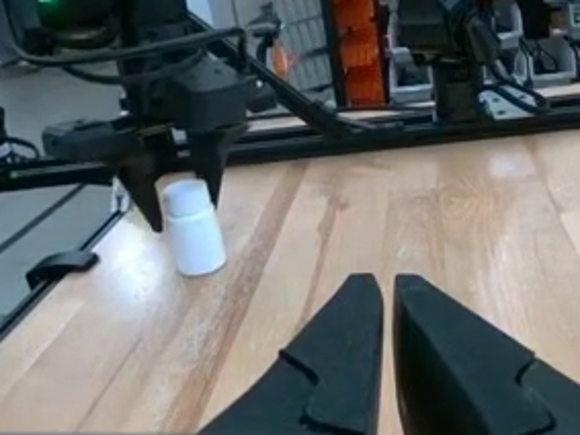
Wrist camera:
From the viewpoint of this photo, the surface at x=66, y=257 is 60.8 centimetres away.
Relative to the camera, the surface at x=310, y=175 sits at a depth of 72.5 centimetres.
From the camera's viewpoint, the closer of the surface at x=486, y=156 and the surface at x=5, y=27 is the surface at x=5, y=27.
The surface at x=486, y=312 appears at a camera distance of 42.3 centimetres.
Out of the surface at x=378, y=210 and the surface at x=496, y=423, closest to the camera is the surface at x=496, y=423.
